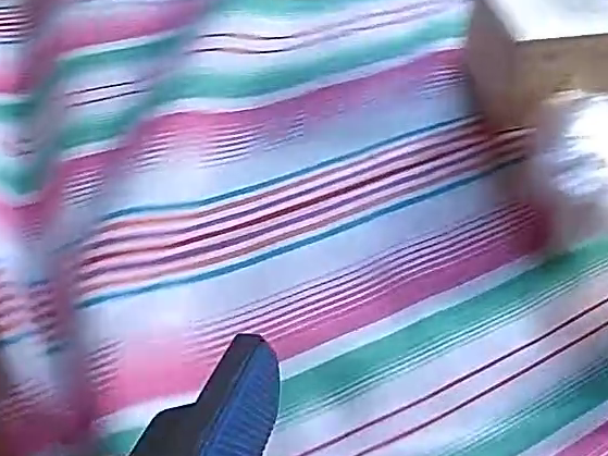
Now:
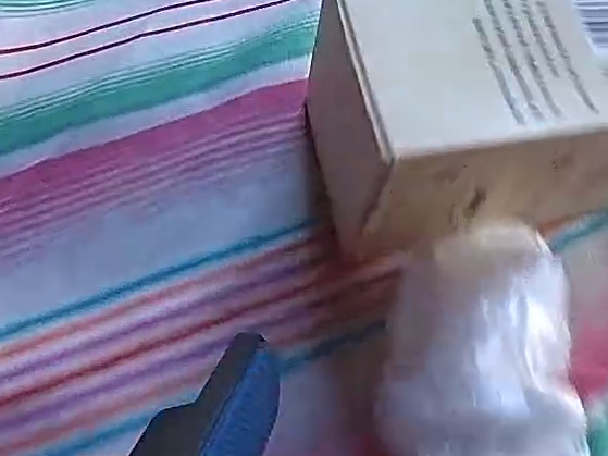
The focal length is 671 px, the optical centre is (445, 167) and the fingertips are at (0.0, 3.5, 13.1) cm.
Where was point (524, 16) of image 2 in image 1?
out of view
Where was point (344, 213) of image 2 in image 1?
[492, 98]
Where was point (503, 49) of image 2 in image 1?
[564, 2]
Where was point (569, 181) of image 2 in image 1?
out of view
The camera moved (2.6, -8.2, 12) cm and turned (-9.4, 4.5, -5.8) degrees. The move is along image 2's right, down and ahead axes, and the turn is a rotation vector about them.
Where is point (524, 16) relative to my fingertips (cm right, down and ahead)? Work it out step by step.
Same point in image 1: out of view, so can't triangulate
Depth by eye ~ 14.3 cm
Right of the camera = (x - centre x) * depth / focal length = (524 - 445) * 14.3 / 671 = 1.7 cm
Down from the camera = (y - centre y) * depth / focal length = (16 - 167) * 14.3 / 671 = -3.2 cm
Offset = (right, down, depth) - fingertips = (1.7, -3.2, 14.3) - (0.0, 3.5, 13.1) = (1.7, -6.7, 1.2) cm
If I closed now, would that point be between the fingertips? no
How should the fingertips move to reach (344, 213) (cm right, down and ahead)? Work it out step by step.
Same point in image 1: (492, 98)
Lens distortion: small
With the camera's turn undone = (492, 98) rotated by (9.4, -4.5, 5.8) degrees = (452, -13)
Parallax in y = -13 - 213 = -226 px
Pixels from centre = -13 - 167 = -180 px
Depth = (focal length * move down - pixels from centre * move ahead) / parallax = (671 * (-8.2) - (-180) * 12) / (-226) = (-5502.2 - (-2160)) / (-226) = -3342.2 / (-226) = 14.8 cm
Right of the camera = (x - centre x) * depth / focal length = (344 - 445) * 14.8 / 671 = -2.2 cm
Down from the camera = (y - centre y) * depth / focal length = (213 - 167) * 14.8 / 671 = 1.0 cm
Offset = (right, down, depth) - fingertips = (-2.2, 1.0, 14.8) - (0.0, 3.5, 13.1) = (-2.2, -2.5, 1.7) cm
If I closed now, would that point be between the fingertips? no
